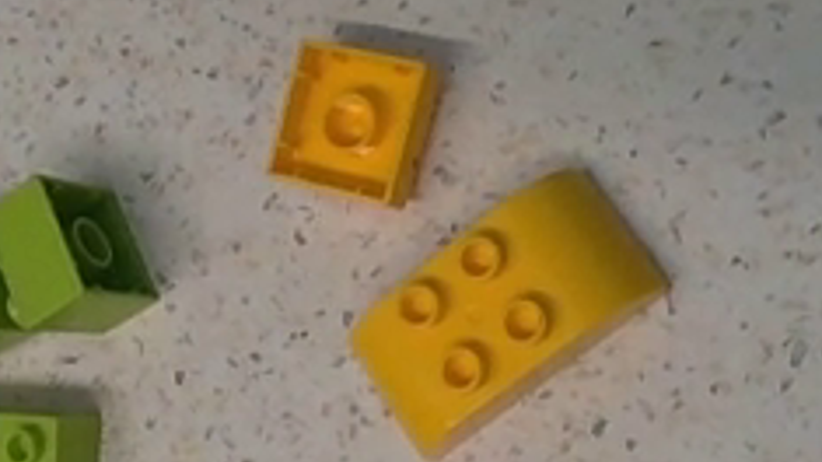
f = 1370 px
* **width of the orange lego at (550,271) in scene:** 1.2 in.
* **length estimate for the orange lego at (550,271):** 2.4 in.
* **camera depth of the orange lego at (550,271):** 10.7 in.
